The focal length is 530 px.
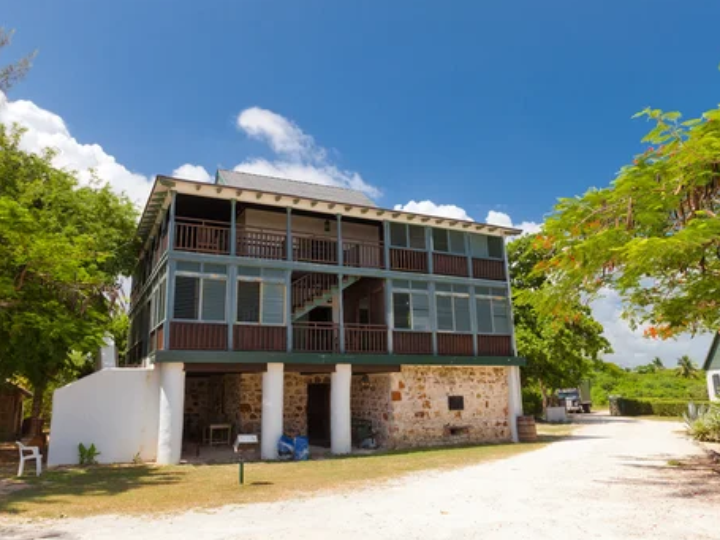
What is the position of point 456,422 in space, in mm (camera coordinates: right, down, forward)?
(3086, 4916, 17614)

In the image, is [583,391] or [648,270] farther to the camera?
[583,391]

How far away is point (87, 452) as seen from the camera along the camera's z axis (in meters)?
13.0

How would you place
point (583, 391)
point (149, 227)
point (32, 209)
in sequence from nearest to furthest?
point (32, 209)
point (149, 227)
point (583, 391)

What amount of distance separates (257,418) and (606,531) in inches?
474

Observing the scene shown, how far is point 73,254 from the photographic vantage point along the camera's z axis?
12.7 meters

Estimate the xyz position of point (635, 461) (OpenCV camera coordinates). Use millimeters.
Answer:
(6398, 4471, 13074)

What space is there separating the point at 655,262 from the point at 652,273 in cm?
130

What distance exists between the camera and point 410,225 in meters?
18.2

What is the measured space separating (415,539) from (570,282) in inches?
283

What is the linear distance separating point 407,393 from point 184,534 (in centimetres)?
1107

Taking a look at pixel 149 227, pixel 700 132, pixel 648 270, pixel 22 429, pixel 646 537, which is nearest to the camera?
pixel 646 537

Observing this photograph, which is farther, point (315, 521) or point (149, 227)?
point (149, 227)

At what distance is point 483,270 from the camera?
19130mm

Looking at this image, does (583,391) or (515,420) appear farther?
(583,391)

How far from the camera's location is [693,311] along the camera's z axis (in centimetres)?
1191

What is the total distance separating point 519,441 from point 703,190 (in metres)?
11.3

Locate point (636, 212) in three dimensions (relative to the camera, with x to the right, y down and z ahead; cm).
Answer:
(477, -99, 961)

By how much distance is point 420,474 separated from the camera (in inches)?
452

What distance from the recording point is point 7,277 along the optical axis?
473 inches

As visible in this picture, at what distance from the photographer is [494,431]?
1819 cm

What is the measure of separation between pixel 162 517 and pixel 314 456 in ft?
24.6

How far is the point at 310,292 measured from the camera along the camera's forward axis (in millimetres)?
16790
